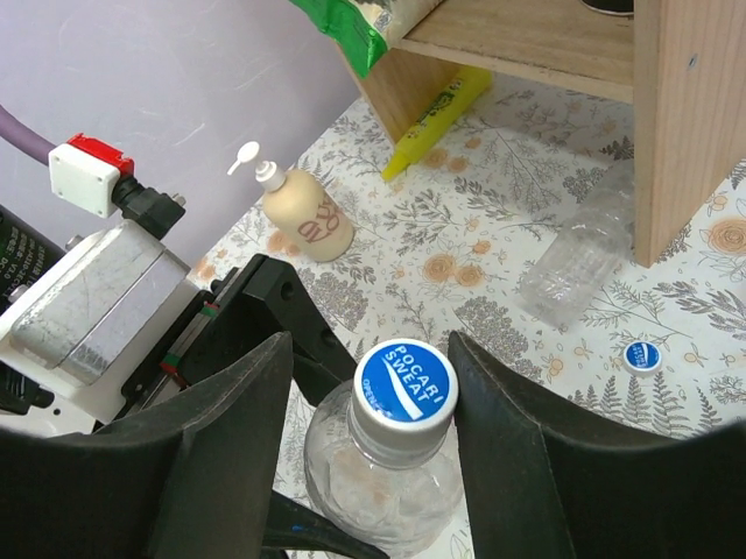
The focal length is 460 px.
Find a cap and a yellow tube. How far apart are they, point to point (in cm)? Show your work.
Cap: at (405, 384), depth ≈ 12.6 cm
Yellow tube: at (472, 80), depth ≈ 63.9 cm
Gap in the image plane ≈ 34.0 cm
Depth gap = 63.9 - 12.6 = 51.3 cm
Straight-line distance = sqrt(gap in the image plane^2 + depth gap^2) = sqrt(34.0^2 + 51.3^2) = 61.5 cm
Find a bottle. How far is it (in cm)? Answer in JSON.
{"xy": [296, 203], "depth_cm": 55.1}
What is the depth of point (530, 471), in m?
0.071
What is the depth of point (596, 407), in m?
0.403
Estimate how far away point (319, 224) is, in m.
0.579
